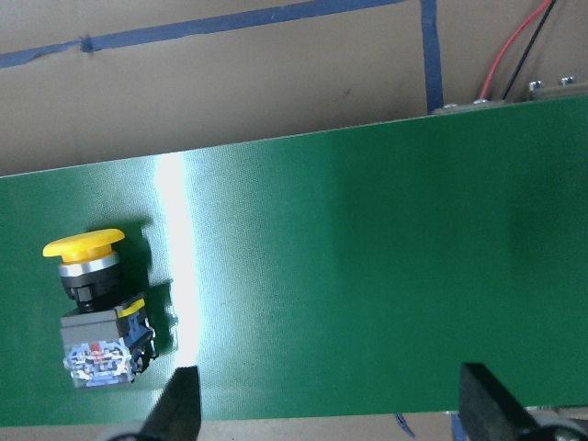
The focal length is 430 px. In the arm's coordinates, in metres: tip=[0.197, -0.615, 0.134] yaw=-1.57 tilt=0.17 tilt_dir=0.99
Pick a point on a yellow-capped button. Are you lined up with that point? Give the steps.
Yellow-capped button: pixel (90, 245)
Where the gripper would land: (336, 326)
Offset right in the image ≈ -0.125 m
Offset up in the image ≈ 0.046 m
Image right, in the arm's axes = (cos(yaw), sin(yaw)) = (cos(-1.57), sin(-1.57)) = (0.001, -1.000)
Image up, in the arm's axes = (-sin(yaw), cos(yaw)) = (1.000, 0.001)
Move = offset right · image right + offset up · image up = -0.125 · (0.001, -1.000) + 0.046 · (1.000, 0.001) = (0.046, 0.125) m
Target = tip + move = (0.197, -0.615) + (0.046, 0.125) = (0.243, -0.490) m
Length of the move = √(0.046² + 0.125²) = 0.133 m
Lined up (within 0.02 m)? 0.133 ≥ 0.02, so no
